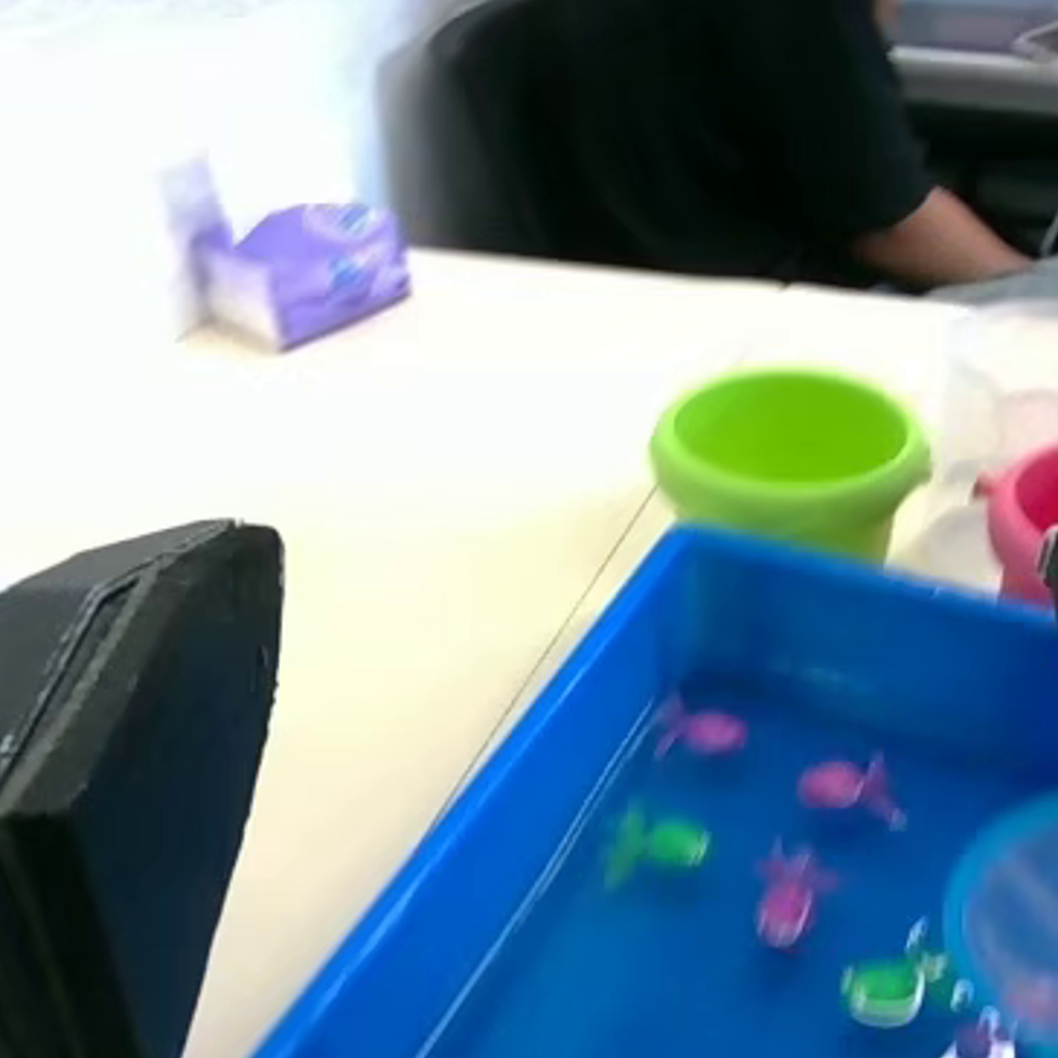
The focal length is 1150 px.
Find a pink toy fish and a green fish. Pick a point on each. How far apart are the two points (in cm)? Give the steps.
Pink toy fish: pixel (794, 882), depth ~ 38.8 cm
Green fish: pixel (672, 841), depth ~ 40.6 cm
Offset in the image plane ~ 4.2 cm
Depth offset = 40.6 - 38.8 = 1.8 cm
Total distance = sqrt(offset in the image plane**2 + depth offset**2) = sqrt(4.2**2 + 1.8**2) = 4.6 cm
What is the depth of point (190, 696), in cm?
7.5
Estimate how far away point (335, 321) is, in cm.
86.0
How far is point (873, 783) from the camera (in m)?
0.420
